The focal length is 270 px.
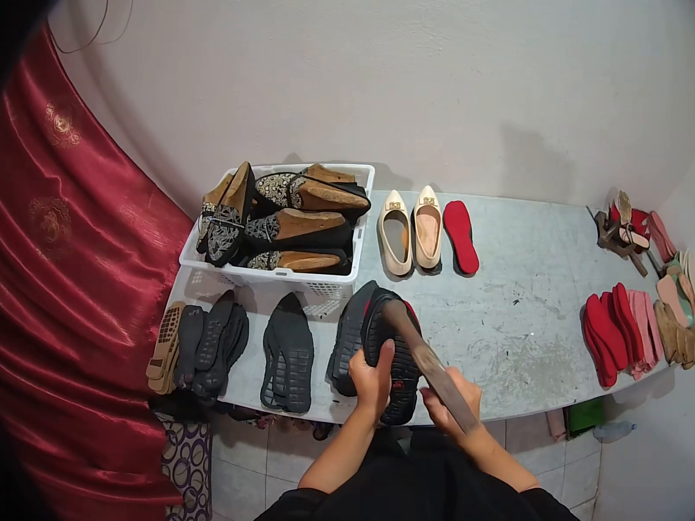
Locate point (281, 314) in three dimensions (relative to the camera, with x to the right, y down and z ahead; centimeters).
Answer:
(-15.7, 12.6, 61.3)

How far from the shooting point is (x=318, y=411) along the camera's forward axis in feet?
1.70

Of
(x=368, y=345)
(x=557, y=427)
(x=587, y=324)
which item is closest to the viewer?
(x=368, y=345)

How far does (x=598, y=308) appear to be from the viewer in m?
0.49

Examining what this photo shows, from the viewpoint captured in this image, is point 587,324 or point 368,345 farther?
point 587,324

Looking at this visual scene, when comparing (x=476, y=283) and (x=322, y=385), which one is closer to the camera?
(x=322, y=385)

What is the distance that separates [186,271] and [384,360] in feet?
2.33

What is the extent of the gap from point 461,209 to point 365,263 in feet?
1.08

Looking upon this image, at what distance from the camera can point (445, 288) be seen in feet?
2.10

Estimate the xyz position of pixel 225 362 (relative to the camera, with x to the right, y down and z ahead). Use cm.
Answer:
(-29.1, 23.6, 54.7)

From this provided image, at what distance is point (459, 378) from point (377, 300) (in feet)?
0.47

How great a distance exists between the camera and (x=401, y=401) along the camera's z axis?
37.3 cm

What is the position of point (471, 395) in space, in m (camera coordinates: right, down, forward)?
(0.139, 0.159, 0.258)

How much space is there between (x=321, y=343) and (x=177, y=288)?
1.655ft

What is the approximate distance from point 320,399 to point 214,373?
0.24 meters

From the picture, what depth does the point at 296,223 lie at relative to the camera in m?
0.54

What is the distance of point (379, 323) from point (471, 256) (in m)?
0.44

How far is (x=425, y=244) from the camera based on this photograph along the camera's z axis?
0.68 metres

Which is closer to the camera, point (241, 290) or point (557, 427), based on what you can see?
point (241, 290)

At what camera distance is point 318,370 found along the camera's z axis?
1.861 feet

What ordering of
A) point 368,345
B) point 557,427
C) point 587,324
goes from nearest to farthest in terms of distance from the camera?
point 368,345, point 587,324, point 557,427

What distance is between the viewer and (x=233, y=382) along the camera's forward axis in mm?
567

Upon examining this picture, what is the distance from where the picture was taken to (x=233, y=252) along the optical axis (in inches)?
21.85
